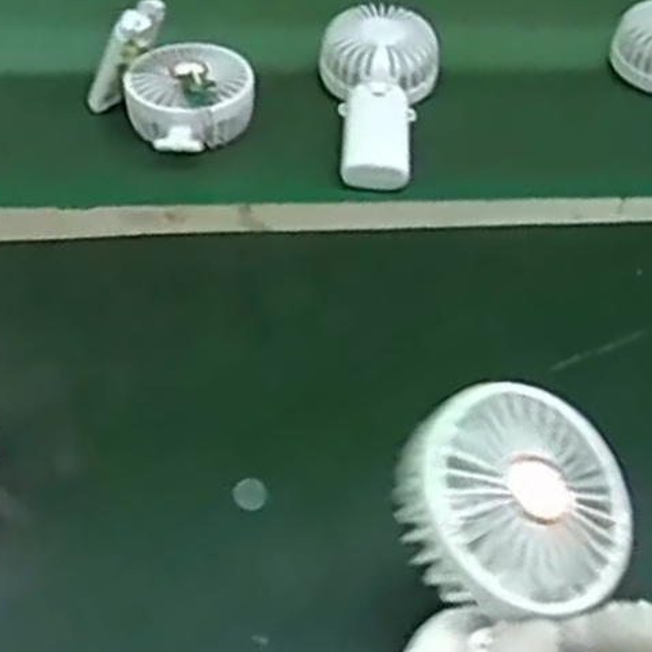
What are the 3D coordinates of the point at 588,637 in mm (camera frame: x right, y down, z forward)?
(95, 111, 387)

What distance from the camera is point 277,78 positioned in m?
0.765

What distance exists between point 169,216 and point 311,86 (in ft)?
0.575

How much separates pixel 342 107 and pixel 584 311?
23.2 centimetres

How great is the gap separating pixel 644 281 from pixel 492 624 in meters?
0.259

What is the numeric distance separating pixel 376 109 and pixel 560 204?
0.463ft

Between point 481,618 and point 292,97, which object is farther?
point 292,97

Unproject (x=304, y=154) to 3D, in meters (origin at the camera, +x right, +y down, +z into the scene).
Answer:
(-0.014, -0.118, 0.682)

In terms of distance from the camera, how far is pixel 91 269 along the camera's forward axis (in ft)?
1.898

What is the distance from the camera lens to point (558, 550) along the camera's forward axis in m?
0.397

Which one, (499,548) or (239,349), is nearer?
(499,548)

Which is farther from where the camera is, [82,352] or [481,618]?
[82,352]

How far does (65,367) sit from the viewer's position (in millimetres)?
539

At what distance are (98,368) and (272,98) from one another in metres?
0.283

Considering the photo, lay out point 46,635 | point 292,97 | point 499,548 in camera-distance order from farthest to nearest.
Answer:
point 292,97, point 46,635, point 499,548

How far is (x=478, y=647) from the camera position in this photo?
1.279ft

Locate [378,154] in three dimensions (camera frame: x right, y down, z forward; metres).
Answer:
(0.035, -0.114, 0.660)

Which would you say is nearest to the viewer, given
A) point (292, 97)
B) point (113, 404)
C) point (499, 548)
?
point (499, 548)

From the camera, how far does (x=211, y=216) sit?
63.3 centimetres

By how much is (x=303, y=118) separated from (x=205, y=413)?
0.262 m

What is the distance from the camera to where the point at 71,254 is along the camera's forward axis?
584 millimetres

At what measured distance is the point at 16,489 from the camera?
496mm

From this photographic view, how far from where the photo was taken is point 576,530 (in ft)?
1.325
